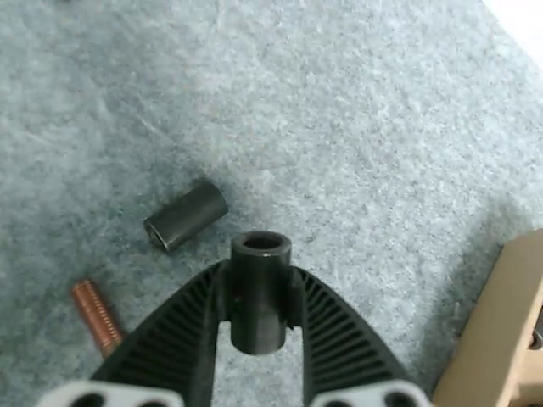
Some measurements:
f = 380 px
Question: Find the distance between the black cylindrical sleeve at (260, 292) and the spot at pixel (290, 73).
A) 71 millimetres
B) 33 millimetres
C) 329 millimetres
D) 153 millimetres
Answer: D

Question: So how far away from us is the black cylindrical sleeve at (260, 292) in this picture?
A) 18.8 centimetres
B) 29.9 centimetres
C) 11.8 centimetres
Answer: C

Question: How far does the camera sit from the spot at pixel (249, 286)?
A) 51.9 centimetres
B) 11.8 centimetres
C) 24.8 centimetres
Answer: B

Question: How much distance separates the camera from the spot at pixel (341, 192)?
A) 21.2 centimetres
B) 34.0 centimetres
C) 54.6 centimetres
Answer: A

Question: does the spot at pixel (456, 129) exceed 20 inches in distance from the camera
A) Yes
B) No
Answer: B

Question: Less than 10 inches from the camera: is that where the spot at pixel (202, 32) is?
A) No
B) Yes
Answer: B

